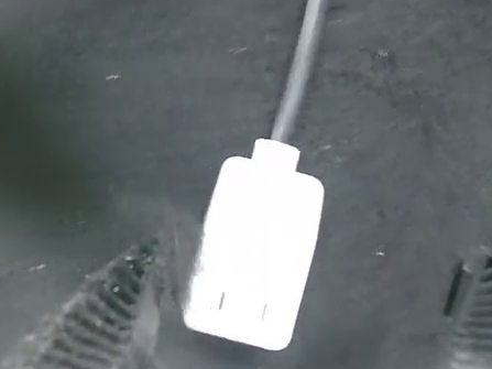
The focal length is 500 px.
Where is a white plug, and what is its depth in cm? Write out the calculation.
Position in the image: (264, 214)
Endpoints: (233, 339), (282, 143)
Size in pixels = sqrt((282 - 233)^2 + (339 - 143)^2) = 202 px
Actual size: about 5.6 cm
Depth = focal length * actual size / size in pixels = 500 * 5.6 / 202 = 13.9 cm
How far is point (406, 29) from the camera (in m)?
0.152
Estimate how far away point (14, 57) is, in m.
0.144
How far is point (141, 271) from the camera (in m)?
0.110
